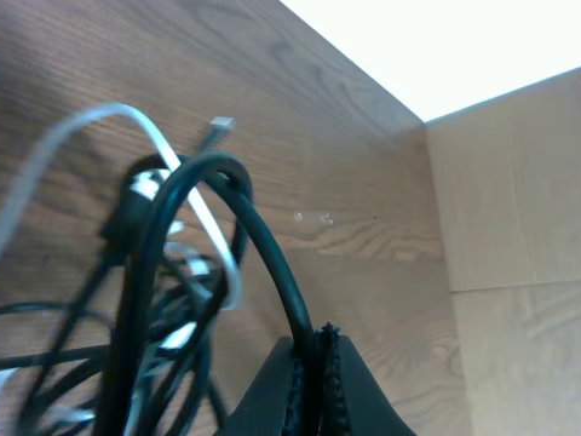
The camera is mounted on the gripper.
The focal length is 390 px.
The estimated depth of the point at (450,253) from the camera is 87 centimeters.
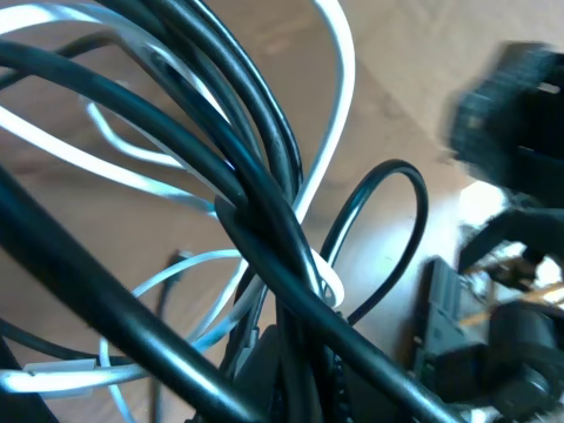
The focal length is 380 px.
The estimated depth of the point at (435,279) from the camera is 52 centimeters.
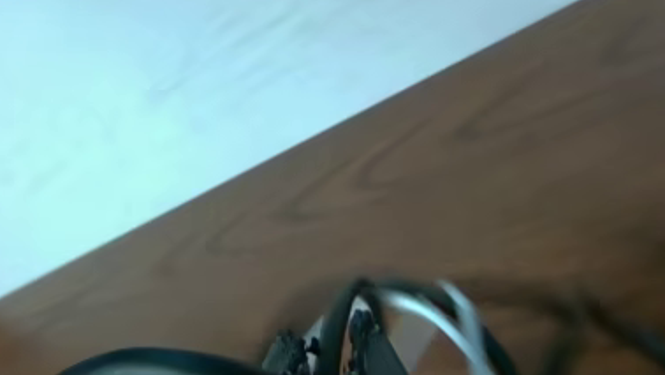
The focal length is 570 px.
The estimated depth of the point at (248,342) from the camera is 51 centimeters.
